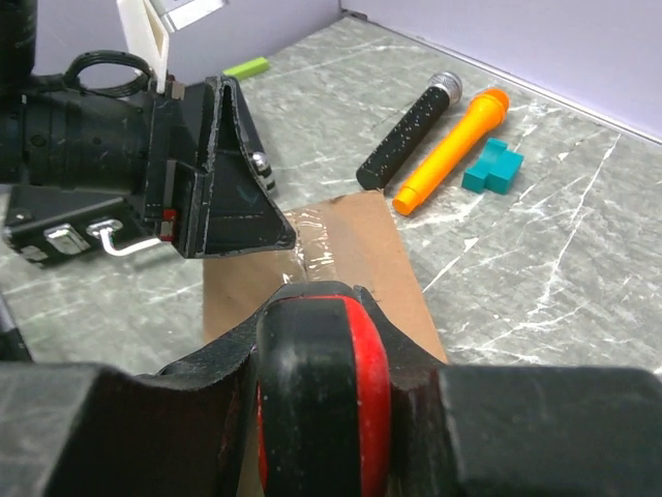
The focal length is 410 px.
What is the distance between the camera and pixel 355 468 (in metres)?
0.063

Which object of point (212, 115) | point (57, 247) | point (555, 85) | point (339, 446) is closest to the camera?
point (339, 446)

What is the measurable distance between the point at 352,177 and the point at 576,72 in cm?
35.9

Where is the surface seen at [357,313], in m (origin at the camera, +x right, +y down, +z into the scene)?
(0.004, 0.013, 0.077)

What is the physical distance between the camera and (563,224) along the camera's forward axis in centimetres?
45.7

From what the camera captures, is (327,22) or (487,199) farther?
(327,22)

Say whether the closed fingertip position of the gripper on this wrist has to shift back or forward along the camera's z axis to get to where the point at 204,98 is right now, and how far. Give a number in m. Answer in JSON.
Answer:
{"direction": "forward", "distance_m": 0.070}

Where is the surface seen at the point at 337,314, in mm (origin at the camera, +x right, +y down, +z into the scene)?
(0, 12, 74)

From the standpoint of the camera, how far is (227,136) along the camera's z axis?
0.231m

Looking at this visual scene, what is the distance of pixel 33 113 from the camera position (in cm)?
20.1

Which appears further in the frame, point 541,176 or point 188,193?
point 541,176

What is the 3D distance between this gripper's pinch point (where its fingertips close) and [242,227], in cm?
12.8

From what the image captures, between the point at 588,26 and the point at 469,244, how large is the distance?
0.347 m

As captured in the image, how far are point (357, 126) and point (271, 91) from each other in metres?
0.172

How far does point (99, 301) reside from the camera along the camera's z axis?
1.447 ft

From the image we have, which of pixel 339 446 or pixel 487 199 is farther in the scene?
pixel 487 199

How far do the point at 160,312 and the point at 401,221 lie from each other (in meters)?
0.284

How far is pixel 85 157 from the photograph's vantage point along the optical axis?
0.218 m

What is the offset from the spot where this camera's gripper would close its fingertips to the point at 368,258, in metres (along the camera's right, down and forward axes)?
(0.029, -0.009, 0.172)

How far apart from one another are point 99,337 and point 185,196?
0.893 ft

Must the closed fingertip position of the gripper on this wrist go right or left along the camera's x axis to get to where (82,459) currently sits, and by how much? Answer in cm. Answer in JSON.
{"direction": "left", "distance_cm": 1.6}

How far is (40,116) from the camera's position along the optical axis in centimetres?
20.3

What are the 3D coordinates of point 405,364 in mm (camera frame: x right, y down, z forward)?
(13, 23, 80)

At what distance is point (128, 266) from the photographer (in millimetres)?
467

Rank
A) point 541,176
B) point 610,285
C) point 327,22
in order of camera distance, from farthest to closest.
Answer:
1. point 327,22
2. point 541,176
3. point 610,285

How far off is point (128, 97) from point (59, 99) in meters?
0.042

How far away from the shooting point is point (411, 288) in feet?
0.993
